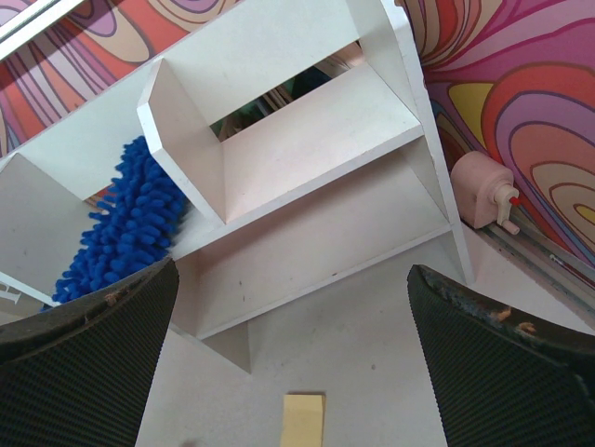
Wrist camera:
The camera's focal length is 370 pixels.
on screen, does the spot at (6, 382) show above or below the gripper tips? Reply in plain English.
In the image, the spot at (6, 382) is below the gripper tips.
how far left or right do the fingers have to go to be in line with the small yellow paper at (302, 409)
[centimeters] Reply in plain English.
From here, 0.9 cm right.
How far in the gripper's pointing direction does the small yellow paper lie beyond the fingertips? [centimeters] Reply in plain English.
Still 3.2 cm.
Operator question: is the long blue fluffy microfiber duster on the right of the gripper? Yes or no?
no
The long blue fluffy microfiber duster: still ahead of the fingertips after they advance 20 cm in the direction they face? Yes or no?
no
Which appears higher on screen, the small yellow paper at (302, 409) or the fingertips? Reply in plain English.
In the frame, the fingertips appear higher than the small yellow paper at (302, 409).
